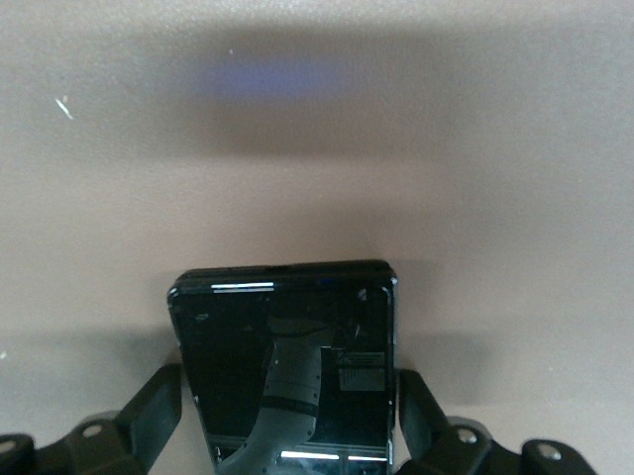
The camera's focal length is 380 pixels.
Looking at the wrist camera feed, what's the up/down separation between the phone at pixel [287, 345] and the gripper's pointing line? In millimeters, please. Use signs: + is down.
Answer:
-29
